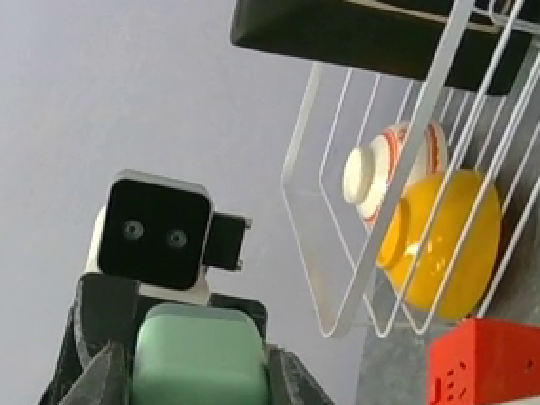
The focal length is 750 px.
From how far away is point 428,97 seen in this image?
0.43 metres

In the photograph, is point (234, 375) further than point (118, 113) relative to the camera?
No

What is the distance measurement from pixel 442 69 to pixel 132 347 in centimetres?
27.4

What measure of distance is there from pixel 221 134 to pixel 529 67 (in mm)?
381

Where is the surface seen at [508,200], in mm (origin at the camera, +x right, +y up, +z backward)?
(159, 0, -512)

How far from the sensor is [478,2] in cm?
47.4

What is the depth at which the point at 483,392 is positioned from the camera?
347 mm

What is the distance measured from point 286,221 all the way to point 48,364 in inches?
11.77

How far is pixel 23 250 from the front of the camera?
76.9 centimetres

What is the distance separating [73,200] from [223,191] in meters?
0.16

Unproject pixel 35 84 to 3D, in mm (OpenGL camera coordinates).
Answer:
(-254, 127, -796)

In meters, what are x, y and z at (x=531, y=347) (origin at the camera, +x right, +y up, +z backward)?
(0.124, -0.069, -0.361)

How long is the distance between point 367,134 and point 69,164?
0.33 m

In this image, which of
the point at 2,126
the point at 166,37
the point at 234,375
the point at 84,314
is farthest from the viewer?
the point at 166,37

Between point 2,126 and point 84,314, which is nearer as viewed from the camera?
point 84,314

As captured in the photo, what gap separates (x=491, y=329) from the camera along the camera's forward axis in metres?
0.36

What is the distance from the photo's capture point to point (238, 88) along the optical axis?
0.84 metres

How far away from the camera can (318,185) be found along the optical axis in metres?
0.84

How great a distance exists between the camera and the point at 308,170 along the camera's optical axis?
844 millimetres

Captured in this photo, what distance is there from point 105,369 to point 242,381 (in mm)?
24

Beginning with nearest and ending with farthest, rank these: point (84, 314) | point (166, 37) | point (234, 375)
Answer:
1. point (234, 375)
2. point (84, 314)
3. point (166, 37)

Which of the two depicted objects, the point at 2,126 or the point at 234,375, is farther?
the point at 2,126

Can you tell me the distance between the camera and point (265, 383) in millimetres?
126
